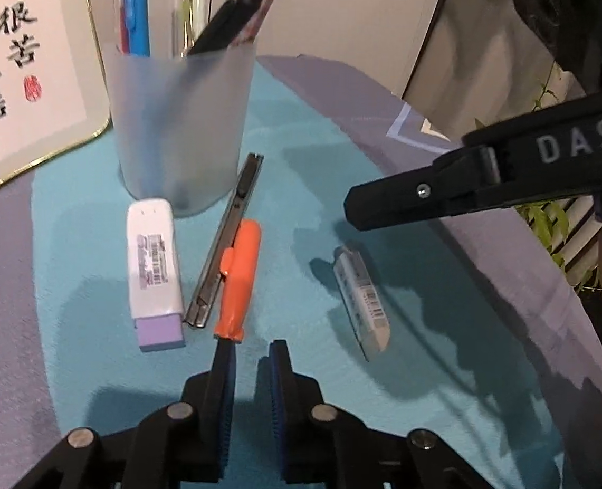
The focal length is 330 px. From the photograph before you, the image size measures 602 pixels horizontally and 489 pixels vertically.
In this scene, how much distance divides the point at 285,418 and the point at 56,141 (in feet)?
0.775

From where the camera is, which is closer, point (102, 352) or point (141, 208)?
point (102, 352)

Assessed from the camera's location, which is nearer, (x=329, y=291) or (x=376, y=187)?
(x=376, y=187)

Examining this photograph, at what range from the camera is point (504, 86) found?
616 millimetres

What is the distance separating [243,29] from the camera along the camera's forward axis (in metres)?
0.112

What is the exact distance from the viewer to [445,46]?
69.8 cm

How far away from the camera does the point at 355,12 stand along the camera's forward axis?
1.828 feet

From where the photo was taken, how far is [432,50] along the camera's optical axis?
2.382 feet

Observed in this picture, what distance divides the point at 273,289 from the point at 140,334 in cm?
6.9

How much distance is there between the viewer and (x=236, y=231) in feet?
0.571

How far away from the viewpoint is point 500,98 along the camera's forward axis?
2.100 ft

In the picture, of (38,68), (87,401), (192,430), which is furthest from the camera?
(38,68)

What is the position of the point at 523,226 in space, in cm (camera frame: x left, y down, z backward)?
(-23.1, -2.3, -27.7)

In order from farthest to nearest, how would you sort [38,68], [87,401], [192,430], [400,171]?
[400,171] → [38,68] → [87,401] → [192,430]

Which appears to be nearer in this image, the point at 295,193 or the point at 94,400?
the point at 94,400

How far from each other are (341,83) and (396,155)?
154mm

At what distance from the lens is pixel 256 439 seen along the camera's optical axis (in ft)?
0.370

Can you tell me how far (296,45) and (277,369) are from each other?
653 millimetres

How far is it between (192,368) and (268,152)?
16.5cm

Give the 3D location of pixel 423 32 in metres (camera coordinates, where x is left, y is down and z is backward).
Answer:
(-0.332, -0.543, -0.660)

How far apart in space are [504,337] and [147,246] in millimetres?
220

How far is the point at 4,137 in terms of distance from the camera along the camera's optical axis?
0.145m

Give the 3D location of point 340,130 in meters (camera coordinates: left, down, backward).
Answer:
(-0.038, -0.104, -0.282)
